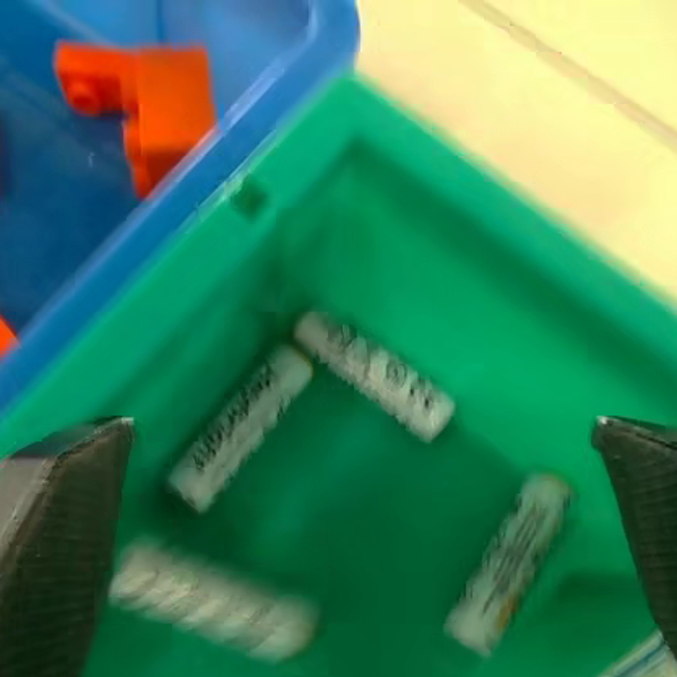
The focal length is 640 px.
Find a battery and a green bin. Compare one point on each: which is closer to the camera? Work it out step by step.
Battery: pixel (364, 364), depth ≈ 18.1 cm
Green bin: pixel (357, 219), depth ≈ 14.0 cm
Comparison: 14.0 < 18.1
Closer: green bin
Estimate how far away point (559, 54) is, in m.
0.235
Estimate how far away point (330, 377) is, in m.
0.186
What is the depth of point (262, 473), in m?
0.180
